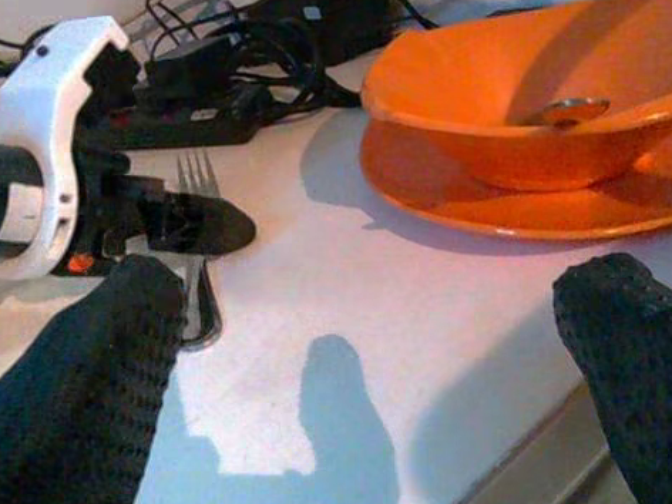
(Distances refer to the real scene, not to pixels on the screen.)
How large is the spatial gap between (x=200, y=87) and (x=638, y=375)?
429mm

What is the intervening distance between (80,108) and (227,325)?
115 millimetres

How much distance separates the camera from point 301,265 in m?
0.286

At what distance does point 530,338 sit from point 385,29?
18.59 inches

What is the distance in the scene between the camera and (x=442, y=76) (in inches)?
13.64

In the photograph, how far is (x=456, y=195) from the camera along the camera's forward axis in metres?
0.293

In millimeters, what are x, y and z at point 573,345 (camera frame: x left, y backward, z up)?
(-41, -97, -16)

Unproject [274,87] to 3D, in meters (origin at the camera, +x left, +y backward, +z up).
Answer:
(0.057, -0.528, 0.152)

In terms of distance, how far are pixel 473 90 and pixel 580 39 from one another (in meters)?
0.069

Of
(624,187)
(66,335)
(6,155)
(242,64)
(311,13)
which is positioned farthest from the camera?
(311,13)

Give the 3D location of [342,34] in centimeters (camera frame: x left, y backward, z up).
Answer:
(-0.7, -57.2, 21.8)

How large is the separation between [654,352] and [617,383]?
11 millimetres

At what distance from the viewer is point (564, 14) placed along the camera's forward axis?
0.346 metres

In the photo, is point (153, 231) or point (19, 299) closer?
point (153, 231)

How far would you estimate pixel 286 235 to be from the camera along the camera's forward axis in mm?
315

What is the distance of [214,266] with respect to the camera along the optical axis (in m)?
0.305

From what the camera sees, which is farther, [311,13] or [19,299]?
[311,13]

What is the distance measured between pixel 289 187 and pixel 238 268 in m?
0.087

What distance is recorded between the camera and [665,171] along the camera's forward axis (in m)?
0.265

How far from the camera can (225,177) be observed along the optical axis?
0.406 meters

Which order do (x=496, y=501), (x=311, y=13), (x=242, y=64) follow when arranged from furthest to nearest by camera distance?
(x=311, y=13), (x=242, y=64), (x=496, y=501)

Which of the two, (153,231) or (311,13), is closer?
(153,231)

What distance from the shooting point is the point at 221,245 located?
12.20 inches
